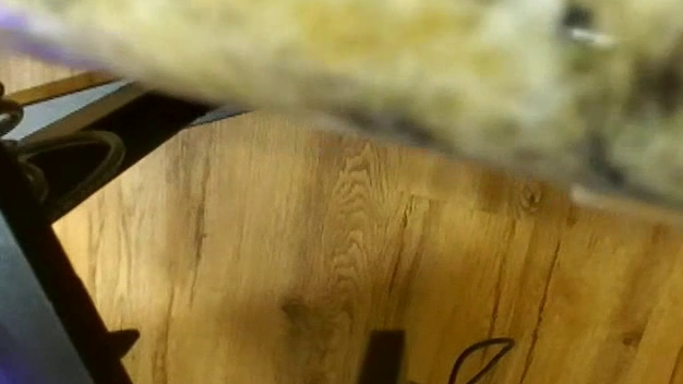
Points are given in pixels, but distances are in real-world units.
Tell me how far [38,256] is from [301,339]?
0.84 metres

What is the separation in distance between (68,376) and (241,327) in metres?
0.83

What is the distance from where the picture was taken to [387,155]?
36.06 inches

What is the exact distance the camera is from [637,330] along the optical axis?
929mm

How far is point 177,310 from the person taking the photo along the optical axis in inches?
41.22

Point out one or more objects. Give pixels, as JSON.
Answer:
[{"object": "granite counter", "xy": [546, 32]}]

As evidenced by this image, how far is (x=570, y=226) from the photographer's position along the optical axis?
900mm

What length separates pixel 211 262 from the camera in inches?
39.87

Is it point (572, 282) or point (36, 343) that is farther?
point (572, 282)

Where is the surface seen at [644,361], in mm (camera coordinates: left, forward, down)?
(-376, 943, 211)

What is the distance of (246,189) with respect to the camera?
968 millimetres

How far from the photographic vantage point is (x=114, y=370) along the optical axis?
0.744 feet

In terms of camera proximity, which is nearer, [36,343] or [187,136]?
[36,343]

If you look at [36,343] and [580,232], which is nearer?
[36,343]

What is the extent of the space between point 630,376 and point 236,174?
54.2cm

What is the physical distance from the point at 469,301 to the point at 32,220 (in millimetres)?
797

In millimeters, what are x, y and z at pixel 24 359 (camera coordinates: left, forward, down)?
(80, 220, 44)

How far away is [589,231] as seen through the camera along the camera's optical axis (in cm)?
89.8
